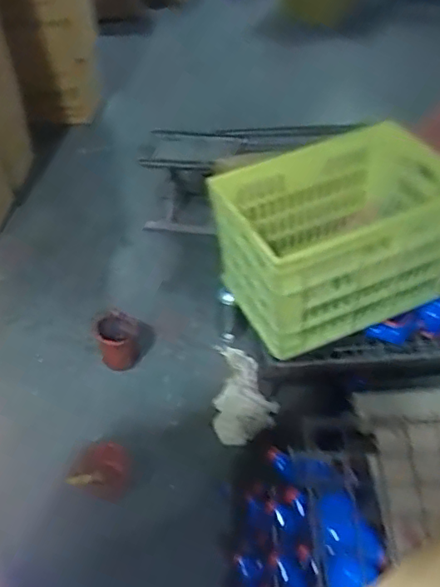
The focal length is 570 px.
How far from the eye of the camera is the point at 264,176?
1361 mm

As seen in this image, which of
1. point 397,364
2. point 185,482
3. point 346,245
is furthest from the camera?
point 397,364

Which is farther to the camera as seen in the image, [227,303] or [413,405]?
[227,303]

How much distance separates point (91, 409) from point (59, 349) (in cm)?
25.7

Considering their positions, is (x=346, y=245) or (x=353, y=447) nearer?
(x=353, y=447)

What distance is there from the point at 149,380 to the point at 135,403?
2.98 inches

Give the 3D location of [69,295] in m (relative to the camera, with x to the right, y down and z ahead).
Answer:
(-0.463, 0.009, 1.754)

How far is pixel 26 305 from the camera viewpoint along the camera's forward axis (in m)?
1.742

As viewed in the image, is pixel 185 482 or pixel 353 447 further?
pixel 185 482

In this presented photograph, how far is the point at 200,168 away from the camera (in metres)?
1.771

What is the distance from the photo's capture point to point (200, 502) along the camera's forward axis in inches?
47.01

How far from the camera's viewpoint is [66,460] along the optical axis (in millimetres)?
1308

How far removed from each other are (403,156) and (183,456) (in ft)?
2.740

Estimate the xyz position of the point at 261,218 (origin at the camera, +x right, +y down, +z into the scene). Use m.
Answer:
(0.101, -0.180, 1.399)

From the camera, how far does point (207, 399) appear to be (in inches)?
55.56

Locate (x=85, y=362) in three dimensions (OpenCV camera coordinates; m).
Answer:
(-0.362, 0.187, 1.521)

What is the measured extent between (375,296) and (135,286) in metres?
0.797

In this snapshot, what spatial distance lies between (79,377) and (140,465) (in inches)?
13.69

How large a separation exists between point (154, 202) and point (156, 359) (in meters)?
0.661

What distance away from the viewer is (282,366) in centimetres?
134.2

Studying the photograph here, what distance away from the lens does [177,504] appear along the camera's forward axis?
1.210 metres

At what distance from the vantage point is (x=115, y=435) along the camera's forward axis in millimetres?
1323

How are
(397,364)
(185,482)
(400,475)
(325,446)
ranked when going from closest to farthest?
(400,475) < (325,446) < (185,482) < (397,364)
